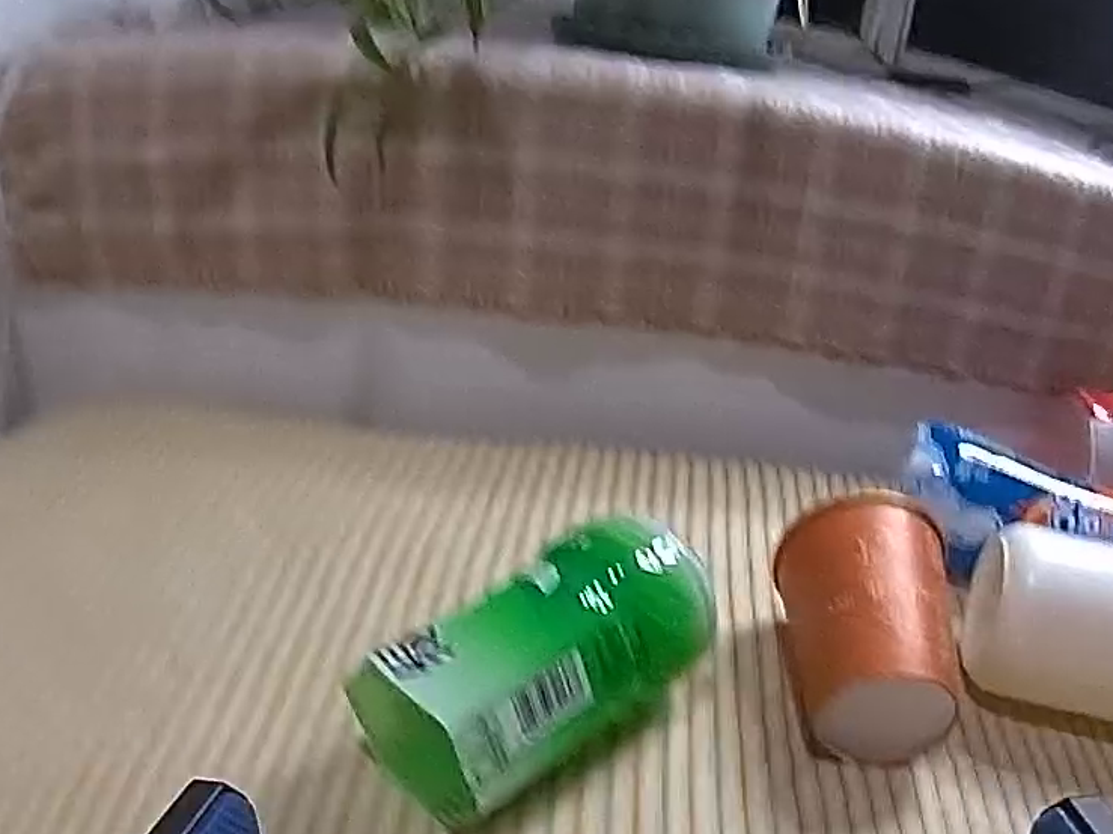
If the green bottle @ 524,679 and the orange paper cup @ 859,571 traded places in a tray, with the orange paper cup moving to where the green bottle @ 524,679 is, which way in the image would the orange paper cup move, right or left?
left

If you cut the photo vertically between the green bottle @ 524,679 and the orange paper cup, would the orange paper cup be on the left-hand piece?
no

